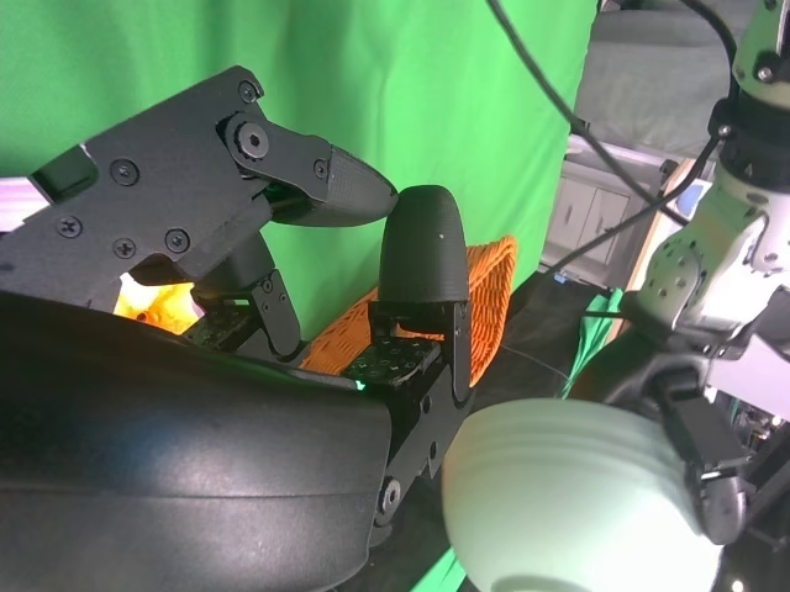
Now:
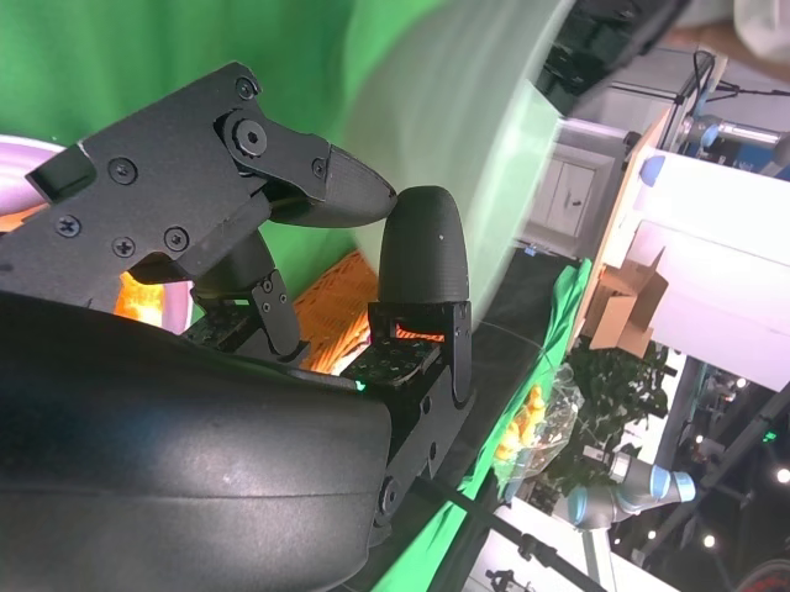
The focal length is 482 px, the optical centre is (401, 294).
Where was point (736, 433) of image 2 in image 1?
[768, 474]
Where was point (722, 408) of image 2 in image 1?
[755, 447]
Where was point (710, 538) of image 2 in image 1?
[738, 583]
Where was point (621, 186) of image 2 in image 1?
[656, 214]
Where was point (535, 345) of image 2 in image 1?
[561, 375]
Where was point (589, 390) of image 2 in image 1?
hidden
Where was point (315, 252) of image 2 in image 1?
[347, 282]
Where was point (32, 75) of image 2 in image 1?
[93, 121]
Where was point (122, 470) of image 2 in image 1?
on the gripper
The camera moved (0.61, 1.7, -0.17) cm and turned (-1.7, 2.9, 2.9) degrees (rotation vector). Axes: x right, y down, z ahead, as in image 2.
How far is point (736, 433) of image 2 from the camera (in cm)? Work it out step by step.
Match in image 1: (768, 474)
Lens distortion: small
Corrected for the turn = (768, 474) rotated by (1.7, -2.9, -2.9) degrees = (735, 434)
Parallax in x = 735 - 736 = -1 px, too small to triangulate
Estimated depth ≈ 464.1 cm
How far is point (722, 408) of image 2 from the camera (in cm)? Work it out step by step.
Match in image 1: (755, 447)
Lens distortion: small
Corrected for the turn = (755, 447) rotated by (1.7, -2.9, -2.9) degrees = (723, 410)
Parallax in y = 410 - 408 = 2 px, too small to triangulate
Estimated depth ≈ 462.0 cm
